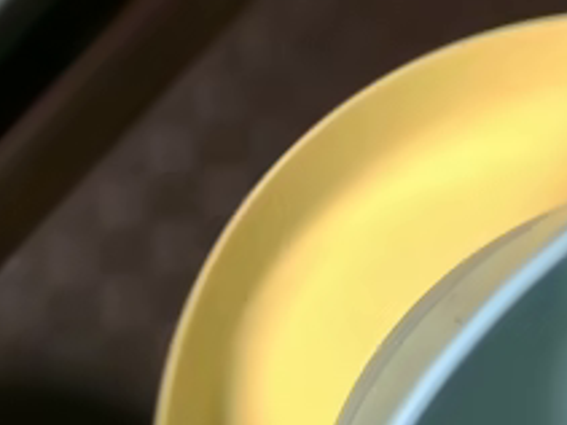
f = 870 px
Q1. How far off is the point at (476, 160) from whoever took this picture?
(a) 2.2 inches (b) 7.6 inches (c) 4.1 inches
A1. b

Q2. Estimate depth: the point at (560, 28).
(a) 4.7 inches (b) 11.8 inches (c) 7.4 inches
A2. c

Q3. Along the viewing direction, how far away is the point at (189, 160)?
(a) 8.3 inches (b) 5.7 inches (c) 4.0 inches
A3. a

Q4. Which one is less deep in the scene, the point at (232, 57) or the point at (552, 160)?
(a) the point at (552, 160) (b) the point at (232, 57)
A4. a

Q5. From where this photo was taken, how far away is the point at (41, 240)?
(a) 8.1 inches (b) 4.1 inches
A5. a

